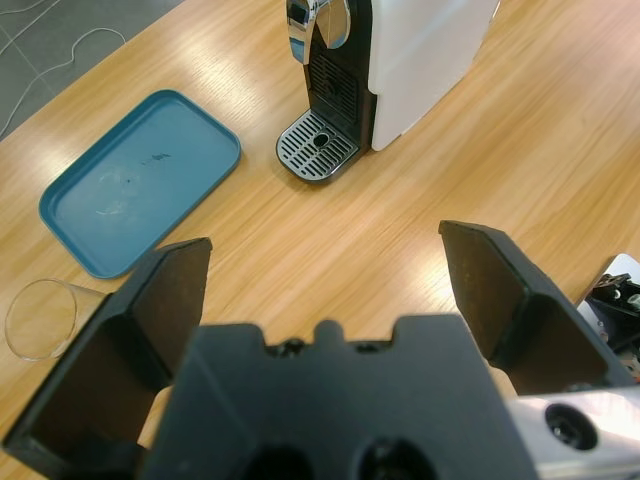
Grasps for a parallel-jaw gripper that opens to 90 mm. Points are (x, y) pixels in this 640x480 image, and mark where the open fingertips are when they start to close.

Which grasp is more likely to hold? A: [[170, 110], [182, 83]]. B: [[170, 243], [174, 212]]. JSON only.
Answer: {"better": "A", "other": "off_balance"}

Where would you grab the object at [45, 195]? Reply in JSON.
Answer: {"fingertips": [[175, 209], [191, 223]]}

